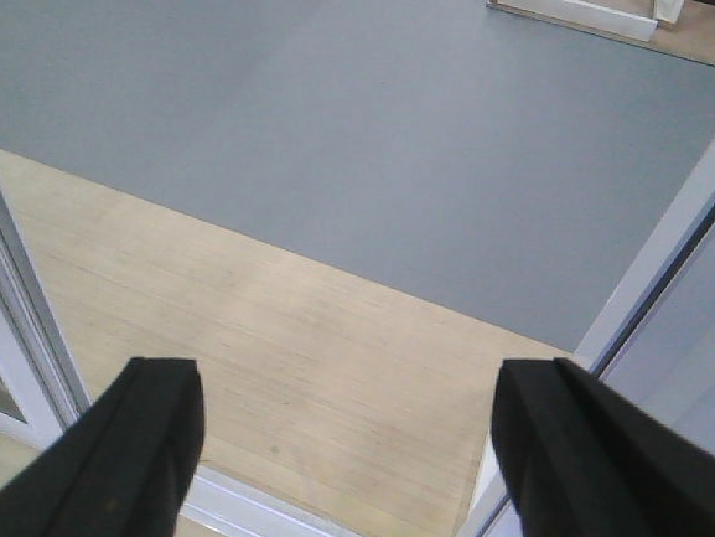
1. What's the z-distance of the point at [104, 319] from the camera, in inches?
50.0 inches
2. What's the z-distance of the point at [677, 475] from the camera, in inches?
3.3 inches
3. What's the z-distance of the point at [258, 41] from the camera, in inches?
81.2 inches
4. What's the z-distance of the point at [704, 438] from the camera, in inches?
17.6 inches
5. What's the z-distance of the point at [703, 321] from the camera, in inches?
14.7 inches
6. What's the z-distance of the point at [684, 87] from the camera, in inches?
83.8 inches
